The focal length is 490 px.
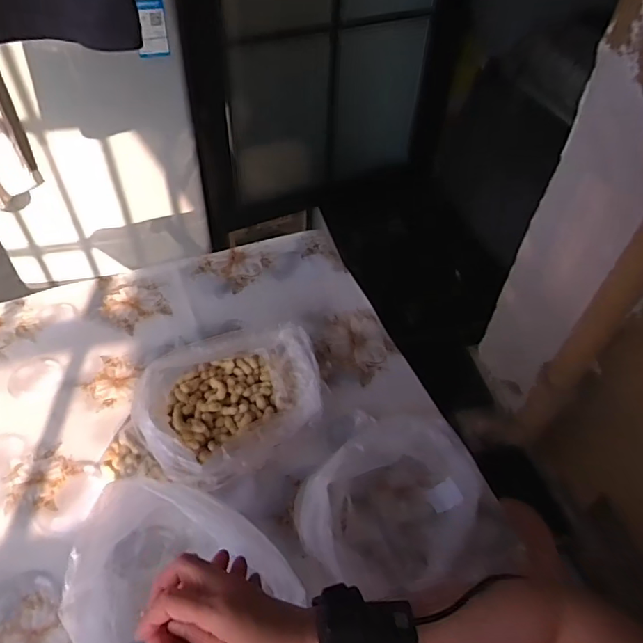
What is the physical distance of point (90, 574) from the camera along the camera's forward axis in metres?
0.471

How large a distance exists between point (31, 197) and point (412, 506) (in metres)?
1.156

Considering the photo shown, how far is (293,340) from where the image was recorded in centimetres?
63.7

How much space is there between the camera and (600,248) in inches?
30.94

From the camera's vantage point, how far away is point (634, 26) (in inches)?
27.85

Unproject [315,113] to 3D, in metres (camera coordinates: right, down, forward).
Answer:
(-0.017, -0.613, 1.460)

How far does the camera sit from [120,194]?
1.271m

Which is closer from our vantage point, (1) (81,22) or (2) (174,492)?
(1) (81,22)

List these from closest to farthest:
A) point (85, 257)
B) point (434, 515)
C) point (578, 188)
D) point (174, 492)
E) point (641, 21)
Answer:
point (174, 492), point (434, 515), point (641, 21), point (578, 188), point (85, 257)

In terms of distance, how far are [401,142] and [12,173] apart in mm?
1134

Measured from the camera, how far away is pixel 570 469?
0.909 meters

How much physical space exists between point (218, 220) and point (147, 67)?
20.04 inches

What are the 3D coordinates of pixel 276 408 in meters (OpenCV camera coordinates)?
(-0.059, 0.114, 0.648)

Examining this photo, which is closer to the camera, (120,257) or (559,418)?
(559,418)

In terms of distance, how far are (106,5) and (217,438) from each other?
1.516 ft

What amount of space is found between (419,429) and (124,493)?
333mm

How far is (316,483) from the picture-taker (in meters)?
0.518

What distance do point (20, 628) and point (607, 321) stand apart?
857 mm

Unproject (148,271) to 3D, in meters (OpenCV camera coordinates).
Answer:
(-0.292, -0.084, 0.836)

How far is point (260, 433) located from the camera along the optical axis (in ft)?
1.931

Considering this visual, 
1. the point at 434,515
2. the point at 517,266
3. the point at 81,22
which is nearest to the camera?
the point at 81,22

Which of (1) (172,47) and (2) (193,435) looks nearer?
(2) (193,435)

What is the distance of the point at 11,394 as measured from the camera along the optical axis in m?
0.666
